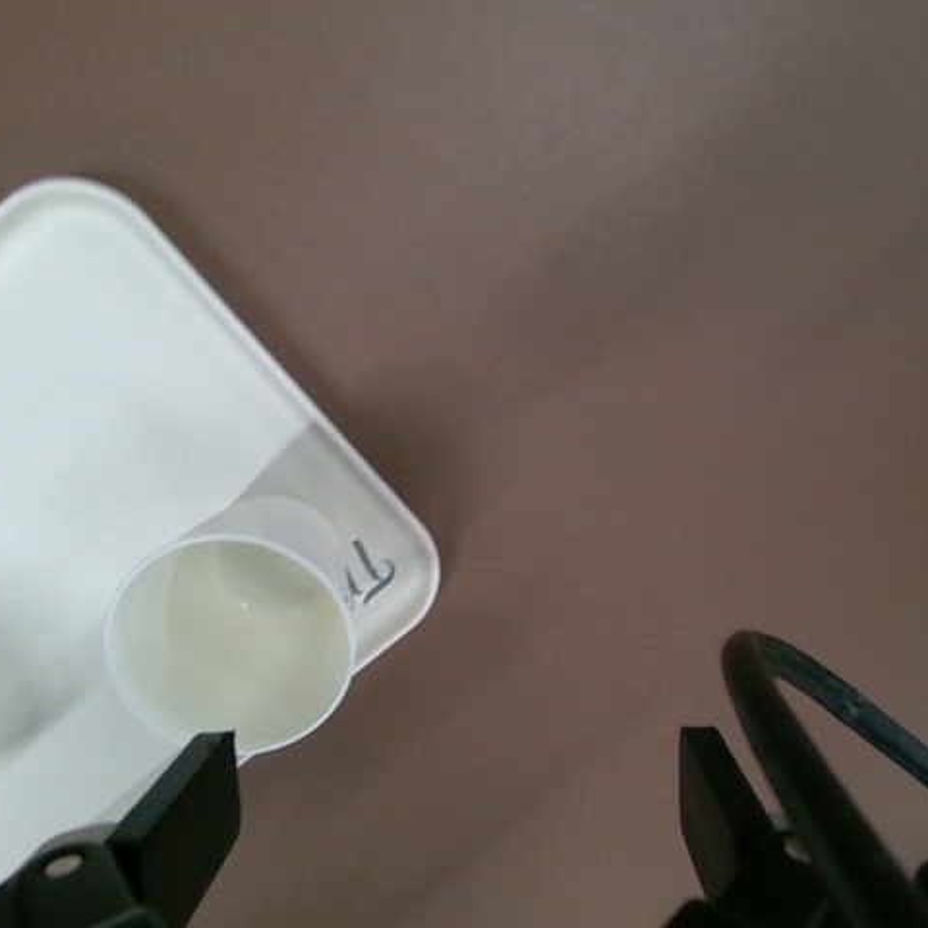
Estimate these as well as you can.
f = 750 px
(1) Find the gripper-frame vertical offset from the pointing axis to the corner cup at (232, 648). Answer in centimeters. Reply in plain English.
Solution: The gripper's vertical error to the corner cup at (232, 648), expressed in its own frame, is 2.3 cm down.
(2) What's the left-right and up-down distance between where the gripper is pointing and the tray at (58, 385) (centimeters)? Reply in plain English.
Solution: Shift it 16.0 cm to the left and 7.6 cm up.
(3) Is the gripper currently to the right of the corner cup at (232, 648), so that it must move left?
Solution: Yes.
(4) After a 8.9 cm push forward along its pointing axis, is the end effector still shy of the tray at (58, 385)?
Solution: Yes.
